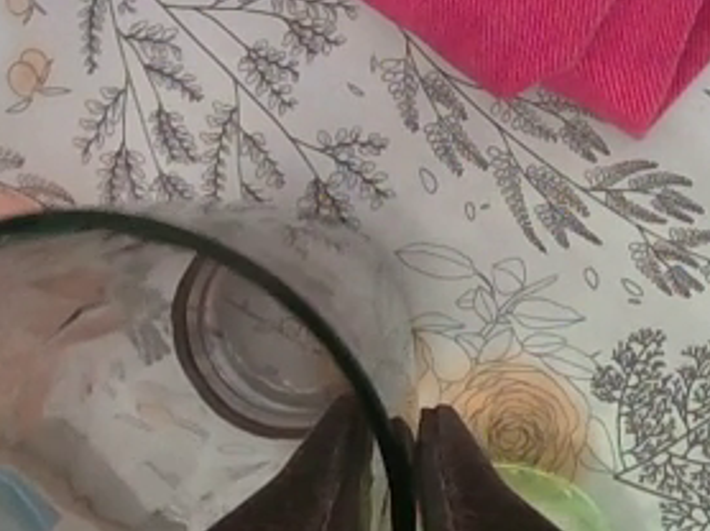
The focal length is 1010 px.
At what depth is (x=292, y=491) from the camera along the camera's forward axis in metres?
0.105

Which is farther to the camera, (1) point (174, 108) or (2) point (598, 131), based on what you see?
(1) point (174, 108)

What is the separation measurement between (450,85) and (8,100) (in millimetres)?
122

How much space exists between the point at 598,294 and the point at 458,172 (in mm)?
47

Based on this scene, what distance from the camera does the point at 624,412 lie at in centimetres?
25.2

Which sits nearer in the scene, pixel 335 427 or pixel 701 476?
pixel 335 427

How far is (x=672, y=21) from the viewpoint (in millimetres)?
221

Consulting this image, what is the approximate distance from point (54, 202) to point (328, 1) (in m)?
0.094

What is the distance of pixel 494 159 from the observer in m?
0.251

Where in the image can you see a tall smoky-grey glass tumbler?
(95,422)

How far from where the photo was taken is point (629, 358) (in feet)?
0.819

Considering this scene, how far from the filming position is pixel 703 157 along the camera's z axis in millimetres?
239

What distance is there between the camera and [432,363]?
0.861 feet

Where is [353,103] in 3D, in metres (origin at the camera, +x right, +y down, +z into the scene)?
(0.000, -0.041, 0.258)

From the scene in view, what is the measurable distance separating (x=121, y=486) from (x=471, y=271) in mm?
110

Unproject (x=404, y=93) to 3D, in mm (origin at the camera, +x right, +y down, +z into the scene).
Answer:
(13, -43, 254)

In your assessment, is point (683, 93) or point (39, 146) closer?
point (683, 93)

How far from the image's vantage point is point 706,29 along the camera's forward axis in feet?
0.753
